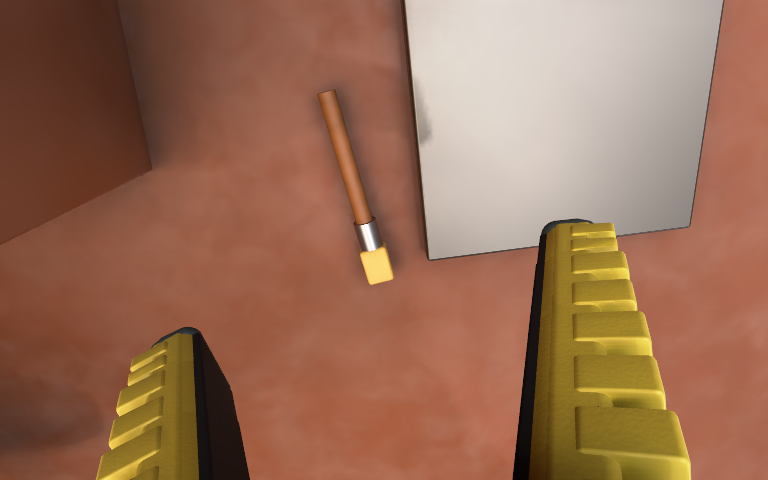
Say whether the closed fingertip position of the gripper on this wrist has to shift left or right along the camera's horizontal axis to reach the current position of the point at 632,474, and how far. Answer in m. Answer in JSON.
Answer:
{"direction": "right", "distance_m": 0.036}

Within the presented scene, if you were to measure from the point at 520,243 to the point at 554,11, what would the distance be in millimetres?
124

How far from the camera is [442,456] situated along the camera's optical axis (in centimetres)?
34.3

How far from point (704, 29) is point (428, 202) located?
16.4 cm

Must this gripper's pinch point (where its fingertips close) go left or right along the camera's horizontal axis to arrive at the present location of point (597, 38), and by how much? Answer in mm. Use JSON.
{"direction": "right", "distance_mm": 111}

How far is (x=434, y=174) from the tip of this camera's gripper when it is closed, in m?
0.125

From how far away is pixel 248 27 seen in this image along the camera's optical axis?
22.5 cm

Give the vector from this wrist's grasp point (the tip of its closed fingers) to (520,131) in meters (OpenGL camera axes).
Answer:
(0.077, 0.082, -0.098)

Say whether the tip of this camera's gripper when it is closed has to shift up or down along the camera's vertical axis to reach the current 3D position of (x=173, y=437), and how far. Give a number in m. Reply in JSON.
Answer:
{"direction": "down", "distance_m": 0.017}

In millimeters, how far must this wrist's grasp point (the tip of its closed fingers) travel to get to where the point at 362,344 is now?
170

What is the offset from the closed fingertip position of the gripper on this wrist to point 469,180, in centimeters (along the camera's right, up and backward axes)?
(5.1, 5.7, -10.7)

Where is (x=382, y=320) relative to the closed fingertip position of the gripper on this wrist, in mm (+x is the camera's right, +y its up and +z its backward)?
(1, -31, -156)

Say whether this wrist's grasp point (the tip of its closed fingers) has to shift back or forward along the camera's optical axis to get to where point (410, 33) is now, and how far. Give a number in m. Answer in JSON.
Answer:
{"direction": "forward", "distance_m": 0.078}

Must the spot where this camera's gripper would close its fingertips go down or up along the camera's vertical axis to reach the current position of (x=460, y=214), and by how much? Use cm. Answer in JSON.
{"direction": "up", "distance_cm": 3.8}

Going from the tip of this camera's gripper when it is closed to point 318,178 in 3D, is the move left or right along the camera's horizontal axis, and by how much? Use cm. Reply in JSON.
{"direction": "left", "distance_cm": 3.6}

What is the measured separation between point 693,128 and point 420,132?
151mm

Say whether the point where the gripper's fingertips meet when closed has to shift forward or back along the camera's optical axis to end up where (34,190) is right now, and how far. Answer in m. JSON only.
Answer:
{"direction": "forward", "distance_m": 0.023}

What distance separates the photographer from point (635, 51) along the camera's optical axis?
0.223 metres

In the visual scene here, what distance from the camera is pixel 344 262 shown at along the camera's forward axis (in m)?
0.277

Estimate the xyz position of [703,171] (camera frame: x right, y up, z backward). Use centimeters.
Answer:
(19.3, 4.1, -26.3)
